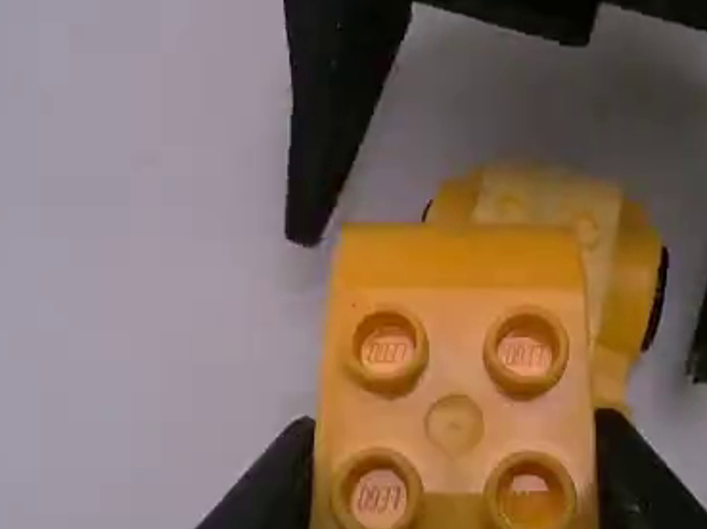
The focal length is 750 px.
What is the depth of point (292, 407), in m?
0.185
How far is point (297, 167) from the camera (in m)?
0.165
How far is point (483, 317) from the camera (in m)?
0.088
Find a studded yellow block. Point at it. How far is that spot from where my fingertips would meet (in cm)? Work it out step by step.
Where the fingertips would meet: at (457, 455), depth ≈ 9.5 cm
Studded yellow block: at (456, 501), depth ≈ 7.9 cm
Ahead = object depth - fingertip depth = 7.9 - 9.5 = -1.6 cm
Right of the fingertips ≈ 0.0 cm
Down from the fingertips ≈ -0.1 cm
Total distance = sqrt(ahead^2 + right^2 + down^2) = sqrt((-1.6)^2 + 0.0^2 + (-0.1)^2) = 1.6 cm
